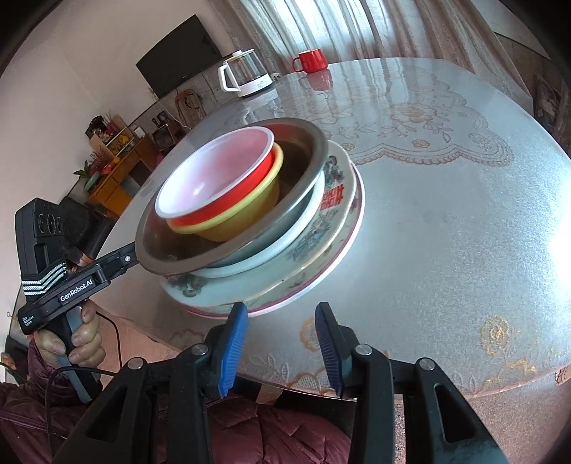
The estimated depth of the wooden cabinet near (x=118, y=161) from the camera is 2145mm.
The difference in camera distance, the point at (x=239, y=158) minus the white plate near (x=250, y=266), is 61mm.
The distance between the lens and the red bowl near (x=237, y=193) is 127mm.
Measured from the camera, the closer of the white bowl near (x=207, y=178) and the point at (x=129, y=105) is the white bowl near (x=207, y=178).
